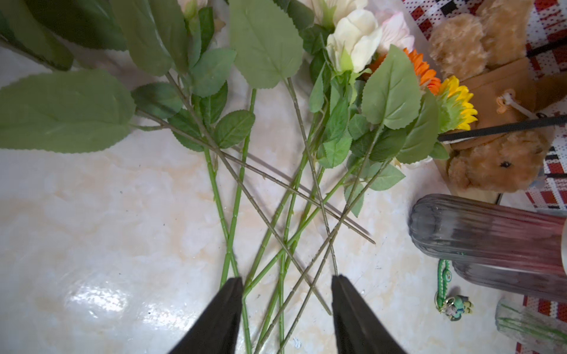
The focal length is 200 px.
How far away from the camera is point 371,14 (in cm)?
22.2

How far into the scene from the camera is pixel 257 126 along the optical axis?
238 mm

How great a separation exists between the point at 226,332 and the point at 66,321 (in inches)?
7.36

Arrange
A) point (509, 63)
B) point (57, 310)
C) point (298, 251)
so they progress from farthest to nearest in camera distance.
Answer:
point (509, 63)
point (298, 251)
point (57, 310)

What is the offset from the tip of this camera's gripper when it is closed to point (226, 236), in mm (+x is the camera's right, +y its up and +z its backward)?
(-65, -11, -118)

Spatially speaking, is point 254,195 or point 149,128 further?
point 254,195

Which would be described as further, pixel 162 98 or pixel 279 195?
pixel 279 195

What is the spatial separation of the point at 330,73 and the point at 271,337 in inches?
12.05

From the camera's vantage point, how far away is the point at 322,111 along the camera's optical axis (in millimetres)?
235

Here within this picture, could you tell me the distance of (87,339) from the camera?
16.6cm

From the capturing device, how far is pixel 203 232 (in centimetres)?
20.9

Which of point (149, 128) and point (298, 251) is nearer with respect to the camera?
point (149, 128)

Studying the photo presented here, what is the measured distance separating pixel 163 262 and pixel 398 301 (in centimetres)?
36.4

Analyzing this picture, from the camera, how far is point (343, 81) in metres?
0.243

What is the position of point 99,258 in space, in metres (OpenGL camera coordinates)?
(-0.161, -0.068, -0.171)

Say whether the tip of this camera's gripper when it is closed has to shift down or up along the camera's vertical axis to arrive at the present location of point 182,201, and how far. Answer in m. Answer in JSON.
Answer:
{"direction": "up", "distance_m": 0.025}

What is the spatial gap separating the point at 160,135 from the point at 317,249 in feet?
0.735

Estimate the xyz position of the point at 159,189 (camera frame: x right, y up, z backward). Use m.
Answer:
(-0.123, -0.013, -0.192)

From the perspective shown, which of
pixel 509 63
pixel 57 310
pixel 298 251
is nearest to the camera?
pixel 57 310

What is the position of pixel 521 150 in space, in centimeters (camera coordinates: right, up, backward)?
(36.6, 3.6, -30.8)

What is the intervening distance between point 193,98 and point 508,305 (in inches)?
31.07

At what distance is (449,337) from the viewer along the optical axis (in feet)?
1.320

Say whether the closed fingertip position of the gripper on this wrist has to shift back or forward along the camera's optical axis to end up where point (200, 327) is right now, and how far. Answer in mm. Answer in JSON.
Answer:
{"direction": "back", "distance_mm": 31}

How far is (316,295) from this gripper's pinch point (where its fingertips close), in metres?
0.195

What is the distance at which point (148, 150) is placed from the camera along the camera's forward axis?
7.46 inches

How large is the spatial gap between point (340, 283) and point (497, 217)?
0.318 m

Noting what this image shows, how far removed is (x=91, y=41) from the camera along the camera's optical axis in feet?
0.544
